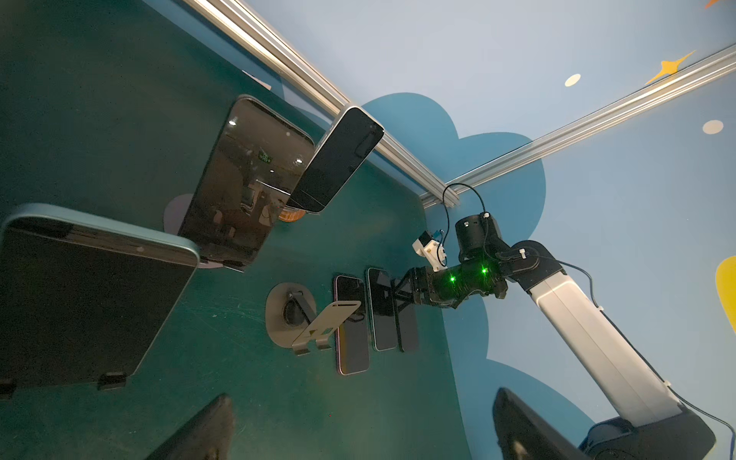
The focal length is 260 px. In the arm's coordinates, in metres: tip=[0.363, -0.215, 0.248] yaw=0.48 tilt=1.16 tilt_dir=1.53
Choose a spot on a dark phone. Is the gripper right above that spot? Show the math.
Dark phone: pixel (379, 281)
Going straight down, the gripper lands at: (161, 398)
Error right in the picture ≈ 0.316 m
Error up in the picture ≈ 0.185 m
Picture right, in the arm's axes = (cos(yaw), sin(yaw)) = (cos(0.48), sin(0.48)) = (0.887, 0.462)
Picture up, in the arm's axes = (-sin(yaw), cos(yaw)) = (-0.462, 0.887)
Move = error right · picture right + error up · picture up = 0.316 · (0.887, 0.462) + 0.185 · (-0.462, 0.887) = (0.195, 0.310) m
New position = tip + move = (0.363, -0.215) + (0.195, 0.310) = (0.558, 0.095) m
Length of the move = √(0.195² + 0.310²) = 0.366 m
Lined up (within 0.02 m)? 0.366 ≥ 0.02, so no
